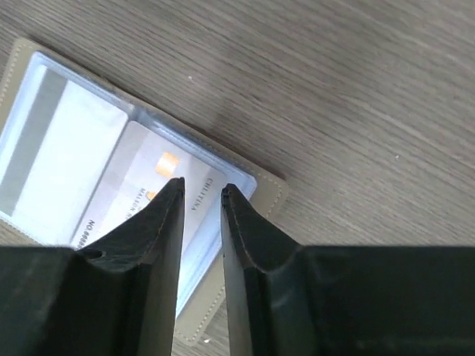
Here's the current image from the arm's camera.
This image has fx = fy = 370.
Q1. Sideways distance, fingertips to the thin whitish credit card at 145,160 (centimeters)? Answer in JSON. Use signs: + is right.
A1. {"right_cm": -2.8}

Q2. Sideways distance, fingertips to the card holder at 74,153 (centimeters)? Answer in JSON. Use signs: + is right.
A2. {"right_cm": -6.5}

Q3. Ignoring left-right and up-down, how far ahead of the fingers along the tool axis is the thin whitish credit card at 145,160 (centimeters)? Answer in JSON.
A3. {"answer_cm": 2.8}

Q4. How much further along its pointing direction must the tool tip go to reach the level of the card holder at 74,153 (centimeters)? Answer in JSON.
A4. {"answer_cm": 3.3}

